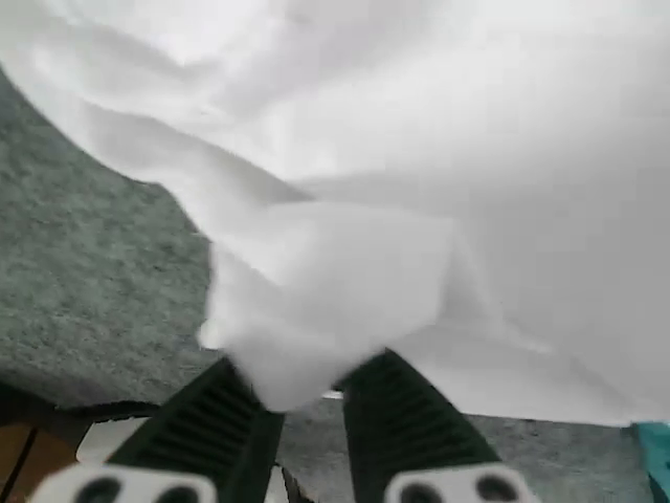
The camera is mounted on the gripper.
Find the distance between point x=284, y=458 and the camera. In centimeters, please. 21.8cm.
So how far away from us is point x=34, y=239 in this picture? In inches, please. 5.7in.
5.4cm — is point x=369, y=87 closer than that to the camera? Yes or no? No.
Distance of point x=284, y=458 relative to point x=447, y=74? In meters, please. 0.188m.
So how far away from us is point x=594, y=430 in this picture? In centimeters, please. 15.8cm.
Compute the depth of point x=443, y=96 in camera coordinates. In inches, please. 3.6in.
